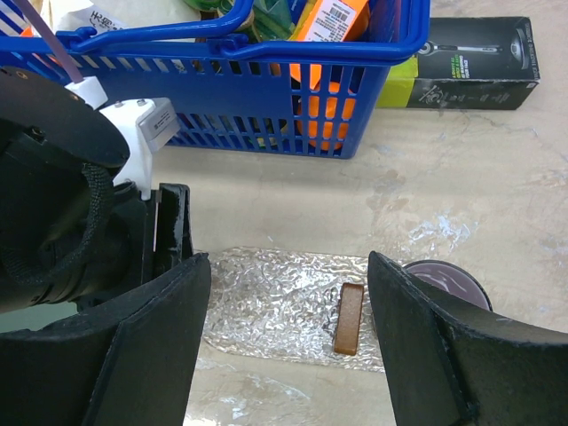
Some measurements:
The depth of the black box seen at (461, 65) minus the depth of the purple mug seen at (448, 280) comes out to four inches.
The depth of the point at (477, 72) minus the depth of the point at (22, 112) comes out to eleven inches.
The depth of the point at (306, 187) minus the depth of the point at (21, 74) comes out to eleven inches.
Looking at the point at (131, 367) and the point at (254, 291), what sits nearer the lens is the point at (131, 367).
Seen from the camera, the point at (319, 26) lies at a depth of thirteen inches.
